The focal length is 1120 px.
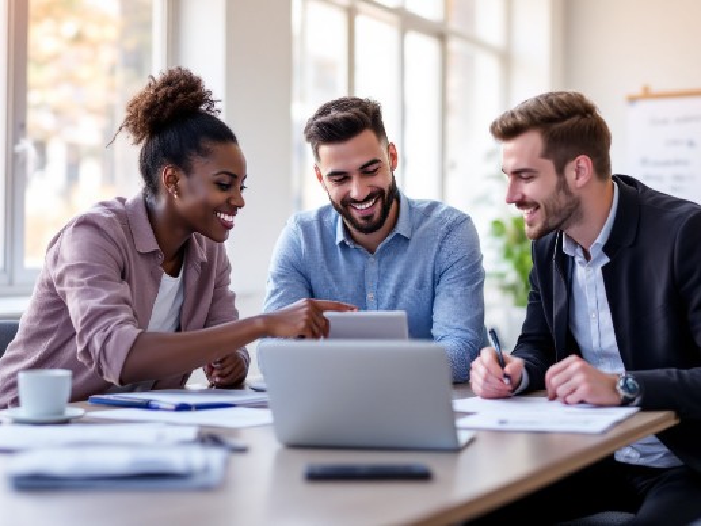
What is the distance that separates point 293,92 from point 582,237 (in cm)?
287

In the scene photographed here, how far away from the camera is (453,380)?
2.50 metres

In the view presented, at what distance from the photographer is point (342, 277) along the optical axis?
2840mm

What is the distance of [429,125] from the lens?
21.0ft

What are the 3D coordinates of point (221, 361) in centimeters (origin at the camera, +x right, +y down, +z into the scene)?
(-27, 20, 233)

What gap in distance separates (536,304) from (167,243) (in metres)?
0.84

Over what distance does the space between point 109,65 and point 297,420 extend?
281cm

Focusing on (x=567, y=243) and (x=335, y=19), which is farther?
(x=335, y=19)

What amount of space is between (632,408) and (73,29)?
2.72 m

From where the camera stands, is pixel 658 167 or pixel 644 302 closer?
pixel 644 302

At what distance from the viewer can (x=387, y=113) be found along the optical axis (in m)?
5.89

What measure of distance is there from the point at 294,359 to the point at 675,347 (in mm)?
917

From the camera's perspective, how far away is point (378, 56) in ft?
19.0

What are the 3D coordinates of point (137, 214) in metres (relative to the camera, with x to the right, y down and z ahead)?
(-0.46, -0.11, 2.44)

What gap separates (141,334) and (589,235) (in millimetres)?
926

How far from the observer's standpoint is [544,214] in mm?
2290

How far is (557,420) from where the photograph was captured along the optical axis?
178cm

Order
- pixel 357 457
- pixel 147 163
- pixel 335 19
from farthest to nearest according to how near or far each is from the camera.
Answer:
pixel 335 19 > pixel 147 163 > pixel 357 457

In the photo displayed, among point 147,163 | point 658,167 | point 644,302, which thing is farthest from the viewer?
point 658,167

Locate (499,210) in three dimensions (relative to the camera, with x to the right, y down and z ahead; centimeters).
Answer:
(92, -32, 685)

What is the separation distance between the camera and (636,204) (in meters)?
2.26

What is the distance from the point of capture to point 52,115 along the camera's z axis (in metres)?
3.87

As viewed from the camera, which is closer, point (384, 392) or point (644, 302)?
point (384, 392)
